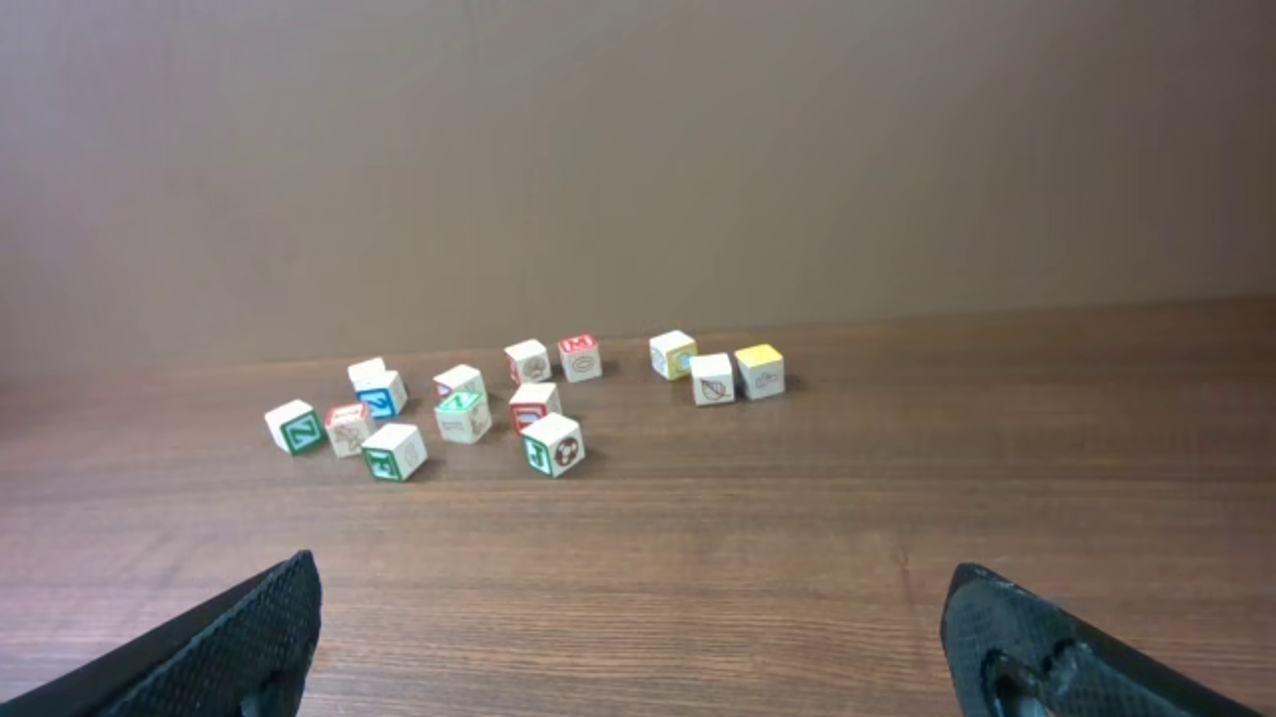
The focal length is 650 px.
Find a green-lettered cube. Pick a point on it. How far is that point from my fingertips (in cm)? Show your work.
Where the fingertips would meet: at (630, 594), depth ≈ 9.5 cm
Green-lettered cube: at (294, 425), depth ≈ 52.1 cm
Forward = object depth - fingertip depth = 52.1 - 9.5 = 42.6 cm
Right of the fingertips ≈ -27.3 cm
Down from the fingertips ≈ 2.1 cm
Straight-line distance = √(forward² + right² + down²) = √(42.6² + (-27.3)² + 2.1²) = 50.6 cm
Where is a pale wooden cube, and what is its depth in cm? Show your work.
Location: (551, 437)
Opposite edges: (527, 459), (580, 432)
Size in the image = √((580 - 527)² + (459 - 432)²) = 59 px
True size ≈ 4.3 cm
Distance from the camera = focal length × true size / size in the image = 650 × 4.3 / 59 = 47.4 cm
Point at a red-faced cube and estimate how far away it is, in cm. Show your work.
Location: (533, 401)
Opposite edges: (511, 413), (556, 391)
Size in the image = √((556 - 511)² + (413 - 391)²) = 50 px
True size ≈ 3.8 cm
Distance from the camera = focal length × true size / size in the image = 650 × 3.8 / 50 = 49.4 cm
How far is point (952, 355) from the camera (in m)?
0.529
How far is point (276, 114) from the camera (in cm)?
59.3
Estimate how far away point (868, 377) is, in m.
0.513
